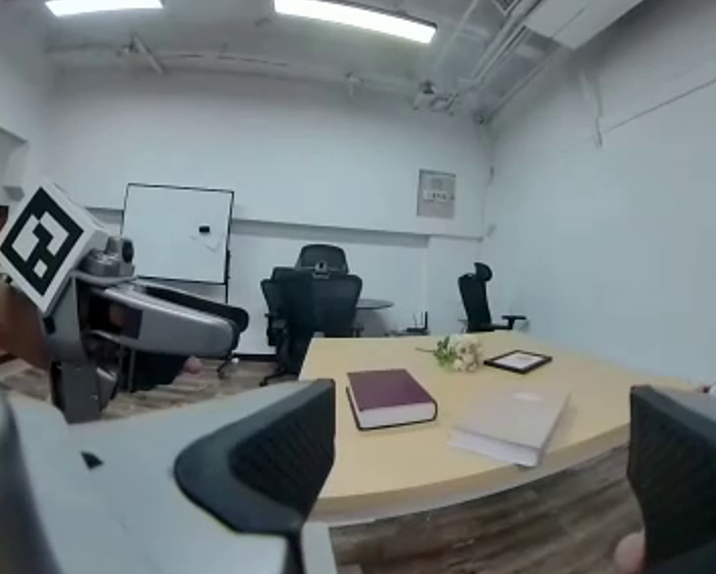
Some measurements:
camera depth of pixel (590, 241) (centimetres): 172.6
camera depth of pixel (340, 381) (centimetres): 86.0
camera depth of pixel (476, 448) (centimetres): 47.3
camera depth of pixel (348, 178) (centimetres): 327.0
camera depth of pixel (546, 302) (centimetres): 228.6
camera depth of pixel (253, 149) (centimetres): 319.7
